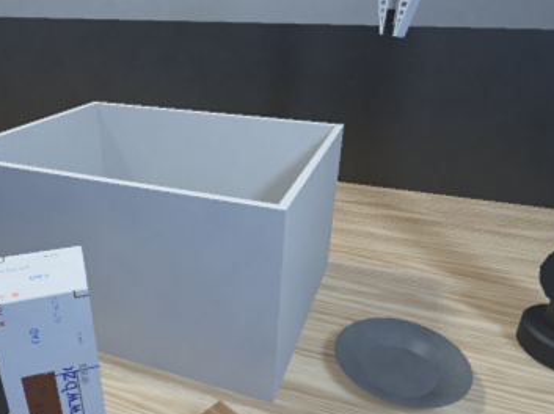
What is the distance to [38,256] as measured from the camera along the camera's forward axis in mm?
364

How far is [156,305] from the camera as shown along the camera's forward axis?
0.489 meters

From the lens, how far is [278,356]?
481 mm

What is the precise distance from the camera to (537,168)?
98.7cm

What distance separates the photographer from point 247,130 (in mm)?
703

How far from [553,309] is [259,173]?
40.1 centimetres

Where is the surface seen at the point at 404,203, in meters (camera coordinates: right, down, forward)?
(0.249, -0.006, 1.003)

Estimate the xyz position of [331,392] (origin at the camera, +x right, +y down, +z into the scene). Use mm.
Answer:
(57, 198, 516)

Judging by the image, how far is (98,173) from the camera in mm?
786

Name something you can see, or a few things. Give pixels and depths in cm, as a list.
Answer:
- box (49, 364): 33.9 cm
- plate (404, 363): 56.3 cm

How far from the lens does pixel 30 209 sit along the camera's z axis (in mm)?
488

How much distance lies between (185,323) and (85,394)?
14.0 cm

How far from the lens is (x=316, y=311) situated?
64.8cm
